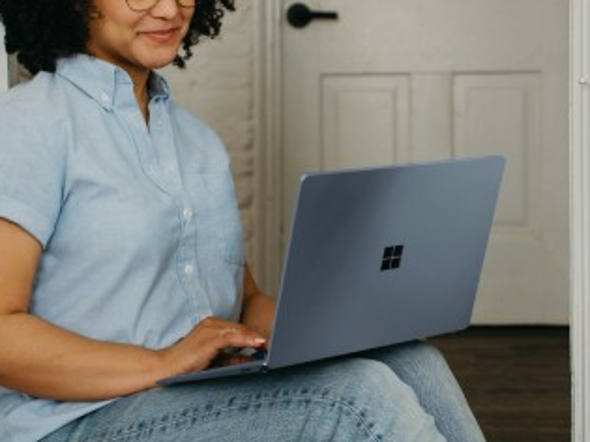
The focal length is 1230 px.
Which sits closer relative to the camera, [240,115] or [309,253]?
[309,253]

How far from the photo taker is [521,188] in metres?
3.54

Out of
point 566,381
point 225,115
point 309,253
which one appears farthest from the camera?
point 225,115

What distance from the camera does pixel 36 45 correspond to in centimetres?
176

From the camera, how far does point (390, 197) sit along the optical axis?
1.43 m

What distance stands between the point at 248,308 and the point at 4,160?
476 millimetres

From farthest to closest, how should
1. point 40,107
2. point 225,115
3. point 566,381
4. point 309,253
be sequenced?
point 225,115 > point 566,381 > point 40,107 > point 309,253

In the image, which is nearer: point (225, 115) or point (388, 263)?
point (388, 263)

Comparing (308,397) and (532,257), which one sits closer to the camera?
(308,397)

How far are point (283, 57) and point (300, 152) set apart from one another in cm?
28

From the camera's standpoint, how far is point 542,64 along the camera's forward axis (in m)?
3.49

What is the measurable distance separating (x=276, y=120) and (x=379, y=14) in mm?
426

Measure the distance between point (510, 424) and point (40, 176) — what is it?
4.35 feet

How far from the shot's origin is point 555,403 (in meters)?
2.72

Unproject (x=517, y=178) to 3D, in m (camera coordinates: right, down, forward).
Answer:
(0.65, -0.12, 3.53)

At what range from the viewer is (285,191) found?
3595 mm

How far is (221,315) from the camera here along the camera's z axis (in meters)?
1.76

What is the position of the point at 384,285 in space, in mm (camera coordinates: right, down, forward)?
(110, 79, 1508)

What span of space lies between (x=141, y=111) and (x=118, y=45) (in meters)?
0.10

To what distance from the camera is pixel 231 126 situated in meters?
3.47

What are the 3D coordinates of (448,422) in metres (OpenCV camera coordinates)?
(0.20, 0.27, 1.64)

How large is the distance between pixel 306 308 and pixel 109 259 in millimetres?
326

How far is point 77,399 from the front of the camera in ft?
5.08
